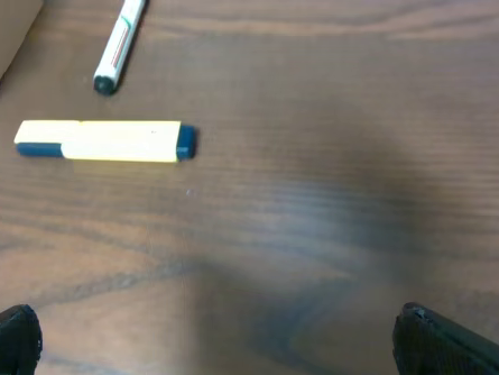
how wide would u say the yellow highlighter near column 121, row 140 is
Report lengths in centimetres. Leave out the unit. 2.5
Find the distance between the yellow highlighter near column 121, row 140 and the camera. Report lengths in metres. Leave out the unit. 0.224
